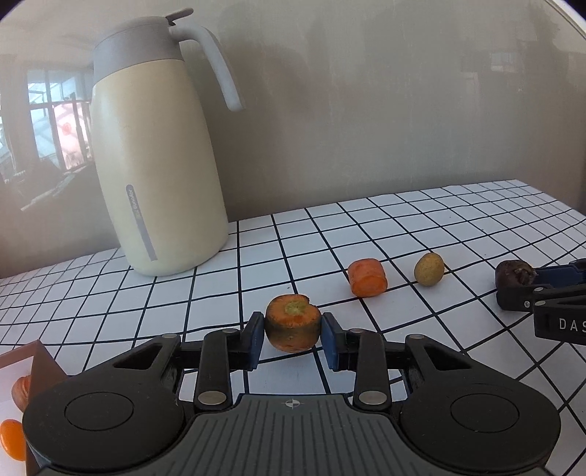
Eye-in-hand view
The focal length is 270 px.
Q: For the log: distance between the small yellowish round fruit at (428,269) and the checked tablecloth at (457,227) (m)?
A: 0.133
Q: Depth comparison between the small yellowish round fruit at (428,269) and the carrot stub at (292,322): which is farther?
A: small yellowish round fruit
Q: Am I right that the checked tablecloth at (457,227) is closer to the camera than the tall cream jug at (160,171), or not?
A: No
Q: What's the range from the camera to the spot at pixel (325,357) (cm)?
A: 16.7
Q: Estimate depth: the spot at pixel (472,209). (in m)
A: 0.327
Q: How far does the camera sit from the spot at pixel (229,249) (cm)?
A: 30.4
